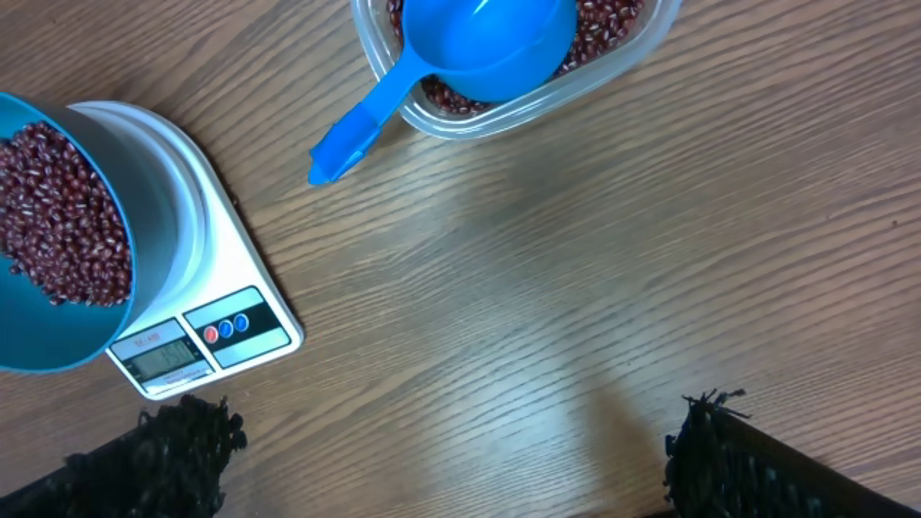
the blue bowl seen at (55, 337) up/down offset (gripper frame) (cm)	down 10.3
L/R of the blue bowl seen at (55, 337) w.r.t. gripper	left
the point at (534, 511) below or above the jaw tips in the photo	below
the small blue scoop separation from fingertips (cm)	19.7
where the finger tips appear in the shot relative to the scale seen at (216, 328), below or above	below
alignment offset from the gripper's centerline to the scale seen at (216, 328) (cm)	left 18.6 / down 12.7
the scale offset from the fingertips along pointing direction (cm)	22.8
